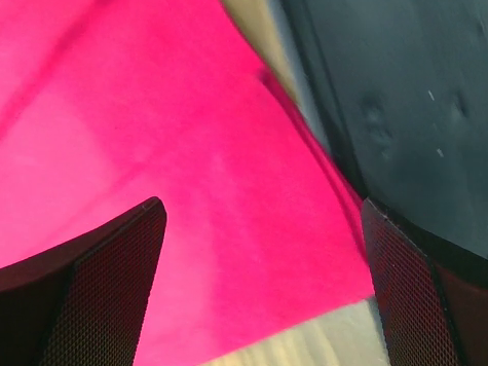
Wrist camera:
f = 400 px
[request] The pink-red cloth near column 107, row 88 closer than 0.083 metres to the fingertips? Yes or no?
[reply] No.
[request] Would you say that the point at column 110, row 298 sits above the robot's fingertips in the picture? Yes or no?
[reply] No.
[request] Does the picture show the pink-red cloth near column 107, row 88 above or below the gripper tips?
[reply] Above.
